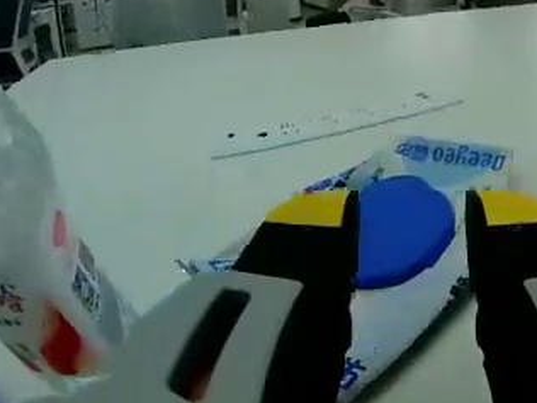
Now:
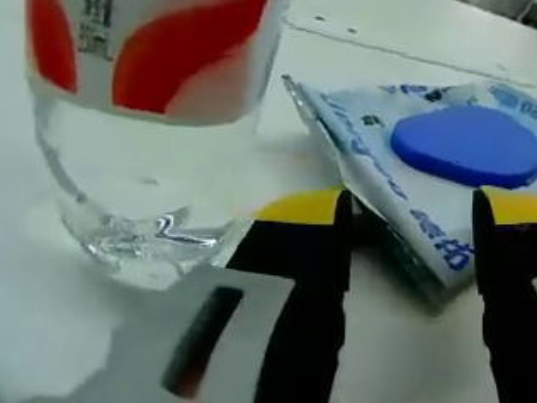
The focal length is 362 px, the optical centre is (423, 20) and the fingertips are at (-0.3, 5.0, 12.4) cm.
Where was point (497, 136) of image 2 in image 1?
[403, 213]
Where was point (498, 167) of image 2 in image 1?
[406, 254]
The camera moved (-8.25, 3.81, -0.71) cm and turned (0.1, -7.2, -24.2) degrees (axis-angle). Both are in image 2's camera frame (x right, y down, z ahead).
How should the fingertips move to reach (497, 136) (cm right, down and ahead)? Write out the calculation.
In image 1: (403, 213)
Lens distortion: too large to triangulate
Depth by eye ≈ 19.1 cm
Right of the camera ≈ 4.1 cm
Down from the camera ≈ 6.5 cm
From the fingertips = (right, down, depth) - fingertips = (4.1, 6.5, 19.1) - (-0.3, 5.0, 12.4) = (4.4, 1.5, 6.7) cm
Between the fingers? no
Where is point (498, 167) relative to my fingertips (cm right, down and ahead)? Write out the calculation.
In image 1: (406, 254)
Lens distortion: too large to triangulate
Depth by eye ≈ 15.8 cm
Right of the camera ≈ 3.6 cm
Down from the camera ≈ 6.9 cm
From the fingertips = (right, down, depth) - fingertips = (3.6, 6.9, 15.8) - (-0.3, 5.0, 12.4) = (3.9, 1.9, 3.4) cm
Between the fingers? no
